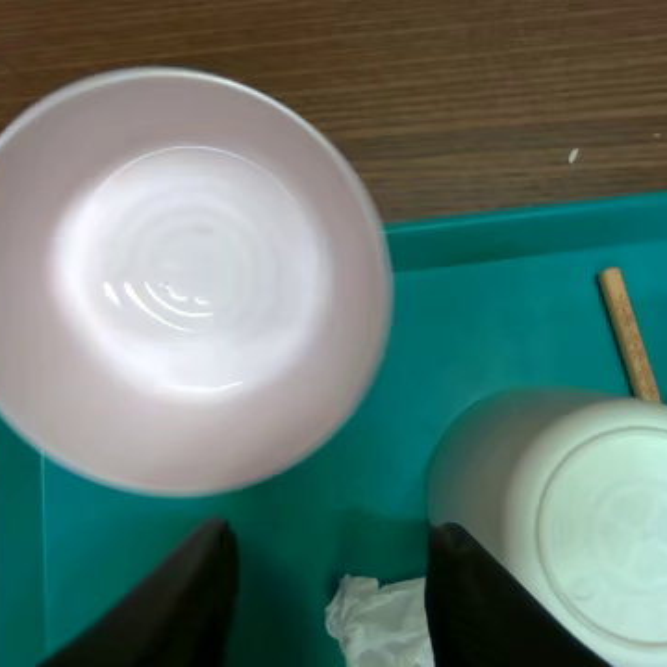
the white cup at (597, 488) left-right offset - 0.057 meters right
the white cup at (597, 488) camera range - 0.127 meters
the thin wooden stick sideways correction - 0.104 meters right
